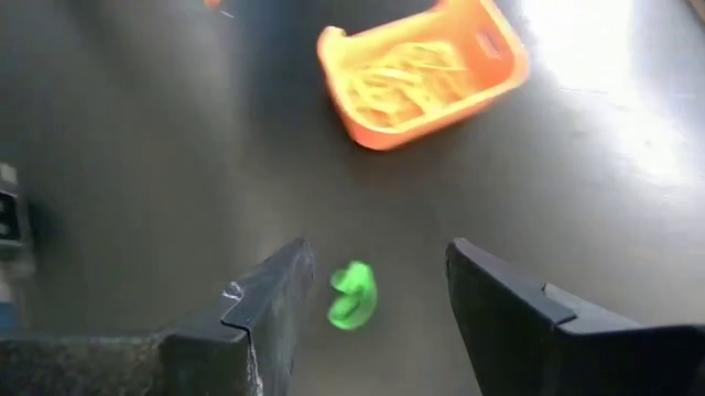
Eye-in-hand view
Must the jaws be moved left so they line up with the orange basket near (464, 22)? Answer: Nope
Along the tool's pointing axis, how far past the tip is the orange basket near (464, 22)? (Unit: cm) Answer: 27.9 cm in the pointing direction.
